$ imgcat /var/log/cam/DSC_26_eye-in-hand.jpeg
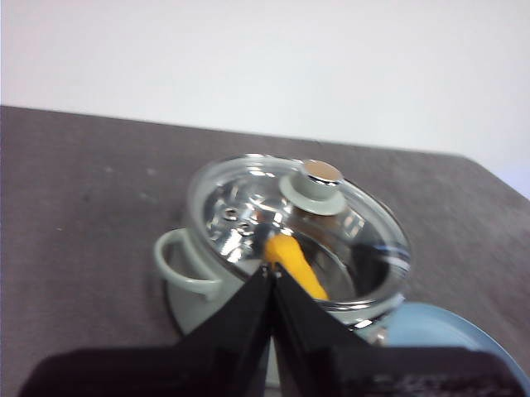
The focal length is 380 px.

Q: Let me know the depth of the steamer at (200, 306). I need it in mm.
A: 335
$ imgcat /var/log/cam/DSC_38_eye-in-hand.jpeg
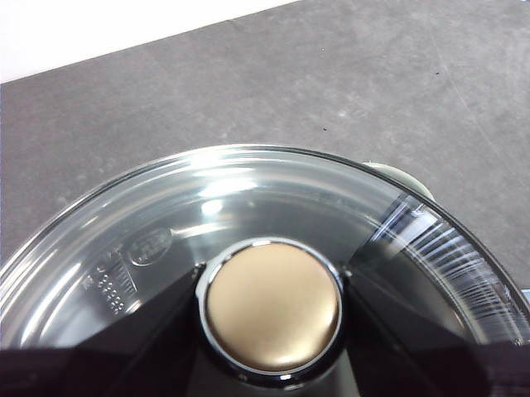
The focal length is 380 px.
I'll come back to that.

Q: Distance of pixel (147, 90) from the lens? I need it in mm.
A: 494
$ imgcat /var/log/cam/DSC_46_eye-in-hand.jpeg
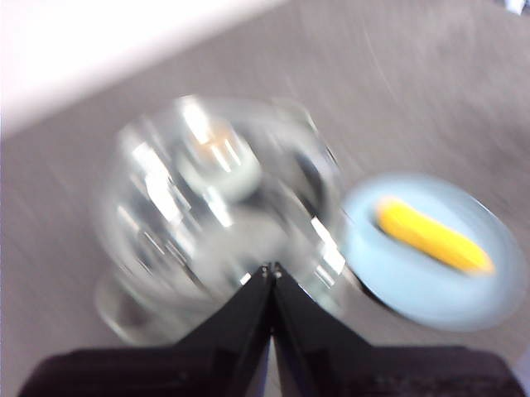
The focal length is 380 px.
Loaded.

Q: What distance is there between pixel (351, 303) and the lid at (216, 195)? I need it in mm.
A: 212
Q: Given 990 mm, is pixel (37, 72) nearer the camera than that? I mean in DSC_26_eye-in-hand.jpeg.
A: Yes
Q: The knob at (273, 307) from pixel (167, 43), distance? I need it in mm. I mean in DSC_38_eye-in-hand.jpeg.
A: 562
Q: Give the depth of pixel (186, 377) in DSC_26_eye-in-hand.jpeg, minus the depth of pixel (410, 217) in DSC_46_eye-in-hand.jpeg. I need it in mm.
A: -416
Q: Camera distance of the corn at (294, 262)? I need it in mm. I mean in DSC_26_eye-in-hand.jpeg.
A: 402
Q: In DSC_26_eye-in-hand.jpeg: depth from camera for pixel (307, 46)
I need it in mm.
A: 809
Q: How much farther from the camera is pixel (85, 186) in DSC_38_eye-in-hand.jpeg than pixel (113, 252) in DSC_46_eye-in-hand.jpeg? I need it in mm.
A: 51
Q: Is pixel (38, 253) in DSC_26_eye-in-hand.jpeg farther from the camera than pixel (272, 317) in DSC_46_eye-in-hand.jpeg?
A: Yes
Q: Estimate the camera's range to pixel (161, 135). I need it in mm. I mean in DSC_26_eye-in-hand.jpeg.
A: 743
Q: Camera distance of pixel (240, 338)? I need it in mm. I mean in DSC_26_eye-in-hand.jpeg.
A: 82
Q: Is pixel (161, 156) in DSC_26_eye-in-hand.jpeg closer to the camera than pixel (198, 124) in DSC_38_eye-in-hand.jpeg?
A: No
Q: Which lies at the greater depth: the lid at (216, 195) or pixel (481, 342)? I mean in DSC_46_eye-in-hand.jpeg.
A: pixel (481, 342)
